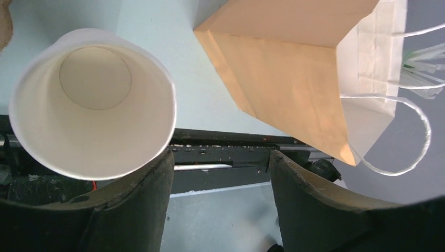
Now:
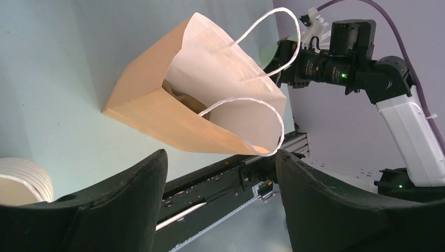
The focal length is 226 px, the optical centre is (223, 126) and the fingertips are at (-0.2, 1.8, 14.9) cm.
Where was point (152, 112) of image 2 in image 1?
[272, 62]
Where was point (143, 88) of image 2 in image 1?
[293, 35]
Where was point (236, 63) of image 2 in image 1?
[376, 55]
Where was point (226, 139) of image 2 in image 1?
[327, 130]
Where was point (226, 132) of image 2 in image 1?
[342, 125]
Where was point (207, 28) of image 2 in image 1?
[390, 1]
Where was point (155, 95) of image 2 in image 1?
[308, 51]
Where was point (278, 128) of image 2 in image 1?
[371, 143]
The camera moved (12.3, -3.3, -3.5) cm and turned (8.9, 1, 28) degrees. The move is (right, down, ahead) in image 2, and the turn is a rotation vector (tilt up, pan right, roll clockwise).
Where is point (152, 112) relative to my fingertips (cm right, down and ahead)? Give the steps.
In image 1: (272, 62)
Lens distortion: small
Without the rotation = (272, 62) rotated by (-8.9, -1, -28) degrees = (240, 84)
Parallax in x = 240 - 152 = 88 px
Pixels from centre = 240 - 223 = 17 px
Depth = (focal length · move right - pixels from centre · move ahead) / parallax = (226 · 12.3 - 17 · (-3.5)) / 88 = (2779.8 - (-59.5)) / 88 = 2839.3 / 88 = 32.3 cm
Right of the camera = (x - centre x) · depth / focal length = (152 - 223) · 32.3 / 226 = -10.1 cm
Down from the camera = (y - centre y) · depth / focal length = (112 - 126) · 32.3 / 226 = -2.0 cm
Offset = (right, down, depth) - fingertips = (-10.1, -2.0, 32.3) - (-0.2, 1.8, 14.9) = (-9.9, -3.8, 17.4) cm
If I closed now, would that point be between the fingertips? no
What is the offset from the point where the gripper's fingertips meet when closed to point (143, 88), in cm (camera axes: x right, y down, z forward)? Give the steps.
In image 1: (293, 35)
Lens distortion: small
Without the rotation = (293, 35) rotated by (-8.9, -1, -28) degrees = (245, 53)
Parallax in x = 245 - 143 = 102 px
Pixels from centre = 245 - 223 = 22 px
Depth = (focal length · move right - pixels from centre · move ahead) / parallax = (226 · 12.3 - 22 · (-3.5)) / 102 = (2779.8 - (-77)) / 102 = 2856.8 / 102 = 28.0 cm
Right of the camera = (x - centre x) · depth / focal length = (143 - 223) · 28.0 / 226 = -9.9 cm
Down from the camera = (y - centre y) · depth / focal length = (88 - 126) · 28.0 / 226 = -4.7 cm
Offset = (right, down, depth) - fingertips = (-9.9, -4.7, 28.0) - (-0.2, 1.8, 14.9) = (-9.7, -6.5, 13.1) cm
If I closed now, would that point be between the fingertips? no
